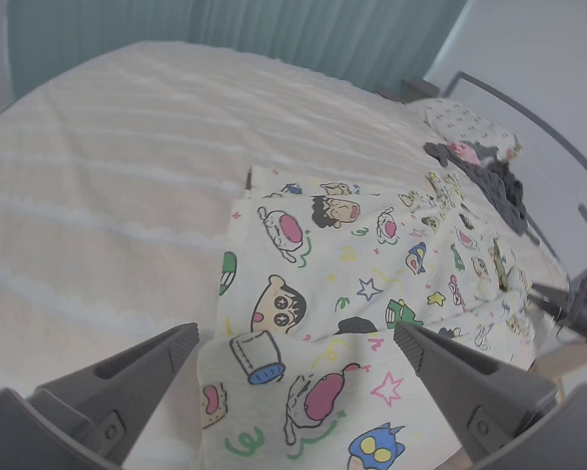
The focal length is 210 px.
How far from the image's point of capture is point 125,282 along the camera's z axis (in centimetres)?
12.8

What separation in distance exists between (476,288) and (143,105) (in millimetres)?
608

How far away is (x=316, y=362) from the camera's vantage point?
11.5 cm

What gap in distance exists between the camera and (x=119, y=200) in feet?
0.541

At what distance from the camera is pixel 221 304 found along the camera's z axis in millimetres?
141

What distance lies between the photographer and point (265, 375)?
0.353 ft

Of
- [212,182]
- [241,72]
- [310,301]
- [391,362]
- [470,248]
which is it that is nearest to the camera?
[391,362]

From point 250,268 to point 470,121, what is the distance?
4.691 feet

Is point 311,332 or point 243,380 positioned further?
point 311,332

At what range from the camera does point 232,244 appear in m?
0.172

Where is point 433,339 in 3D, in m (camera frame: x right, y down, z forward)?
(0.053, 0.040, 0.065)

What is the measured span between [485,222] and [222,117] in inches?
23.27

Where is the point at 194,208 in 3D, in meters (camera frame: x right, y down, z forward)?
(-0.096, -0.025, 0.189)

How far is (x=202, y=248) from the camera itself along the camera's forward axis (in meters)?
0.167

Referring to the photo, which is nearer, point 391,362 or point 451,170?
point 391,362

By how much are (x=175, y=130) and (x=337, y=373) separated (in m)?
0.337

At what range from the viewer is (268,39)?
3.219 feet

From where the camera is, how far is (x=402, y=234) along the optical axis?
25.5 cm

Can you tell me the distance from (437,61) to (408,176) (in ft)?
5.685

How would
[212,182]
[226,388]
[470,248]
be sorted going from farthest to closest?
[470,248] > [212,182] > [226,388]

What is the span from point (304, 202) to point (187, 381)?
0.179 metres

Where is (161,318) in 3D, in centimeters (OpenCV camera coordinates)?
(-9.1, 5.8, 12.4)

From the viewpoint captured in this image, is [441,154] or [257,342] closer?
[257,342]
